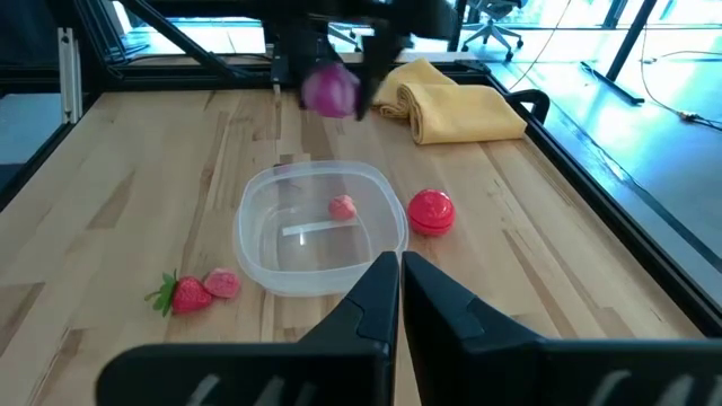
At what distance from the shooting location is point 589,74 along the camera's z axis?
334.4 cm

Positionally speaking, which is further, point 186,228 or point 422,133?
point 422,133

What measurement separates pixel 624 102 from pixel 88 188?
11.742 feet

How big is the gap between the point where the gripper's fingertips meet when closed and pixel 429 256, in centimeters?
30.8

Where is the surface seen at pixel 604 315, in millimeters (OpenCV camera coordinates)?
(237, 111, 364)

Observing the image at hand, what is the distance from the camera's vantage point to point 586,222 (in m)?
0.466

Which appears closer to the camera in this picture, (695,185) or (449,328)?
(449,328)

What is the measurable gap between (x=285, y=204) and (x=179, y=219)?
12.4 cm

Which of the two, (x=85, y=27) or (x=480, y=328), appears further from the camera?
(x=85, y=27)

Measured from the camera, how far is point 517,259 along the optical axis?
412 mm

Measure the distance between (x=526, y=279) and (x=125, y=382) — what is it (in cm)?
41.0

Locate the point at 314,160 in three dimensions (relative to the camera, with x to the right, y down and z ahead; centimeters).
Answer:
(-7.8, -6.4, 53.4)

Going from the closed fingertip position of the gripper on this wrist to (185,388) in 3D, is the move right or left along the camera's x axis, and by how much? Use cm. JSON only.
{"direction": "left", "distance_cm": 2.9}

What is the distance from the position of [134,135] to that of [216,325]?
381 millimetres

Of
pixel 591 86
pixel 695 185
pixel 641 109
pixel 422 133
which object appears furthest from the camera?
pixel 591 86

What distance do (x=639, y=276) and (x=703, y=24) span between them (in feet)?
15.567

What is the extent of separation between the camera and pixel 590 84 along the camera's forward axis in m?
3.192

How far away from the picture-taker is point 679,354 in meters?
0.035

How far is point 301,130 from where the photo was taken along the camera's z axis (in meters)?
0.597

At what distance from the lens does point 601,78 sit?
325.0cm

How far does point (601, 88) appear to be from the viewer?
10.303 feet

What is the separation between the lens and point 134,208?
1.443 ft

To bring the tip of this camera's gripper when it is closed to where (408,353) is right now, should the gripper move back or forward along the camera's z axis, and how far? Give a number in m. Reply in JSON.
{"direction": "forward", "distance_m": 0.215}

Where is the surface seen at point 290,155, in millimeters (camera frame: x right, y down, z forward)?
(-114, -73, 543)

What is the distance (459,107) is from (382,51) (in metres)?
0.333

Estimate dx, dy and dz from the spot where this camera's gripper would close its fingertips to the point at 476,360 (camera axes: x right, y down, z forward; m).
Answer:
(0.005, 0.004, -0.058)

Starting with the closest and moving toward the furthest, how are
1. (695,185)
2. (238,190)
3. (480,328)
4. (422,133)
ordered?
(480,328) → (238,190) → (422,133) → (695,185)
